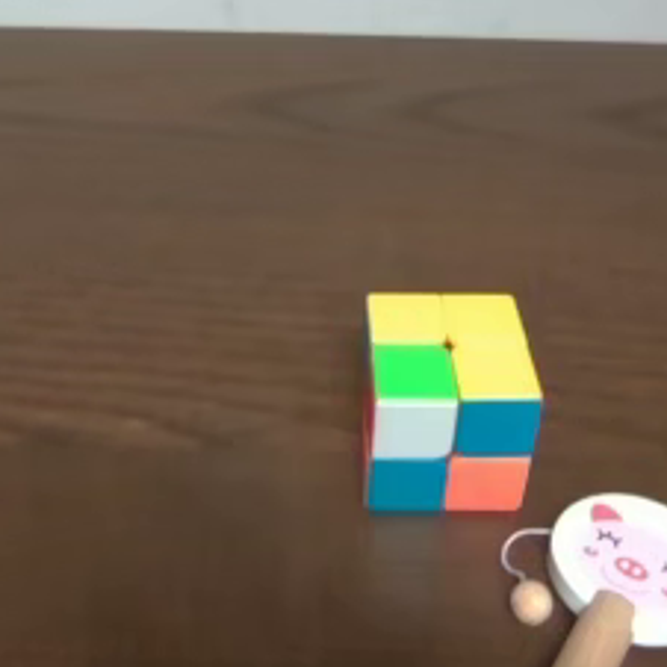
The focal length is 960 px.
If a pointer landed on the multicoloured cube at (455,405) when it was meant for the pig-face rattle drum, which direction would correct it, right or left?
Right

Shove the multicoloured cube at (455,405) away from the pig-face rattle drum: does it go right or left in this picture?
Left

Suppose the image is mirrored top-to-bottom; is the multicoloured cube at (455,405) then positioned higher in it than the pig-face rattle drum?
No

If each object's y is its pixel distance from the top edge of the image, which is farther from zero, the multicoloured cube at (455,405) or the pig-face rattle drum?
The pig-face rattle drum

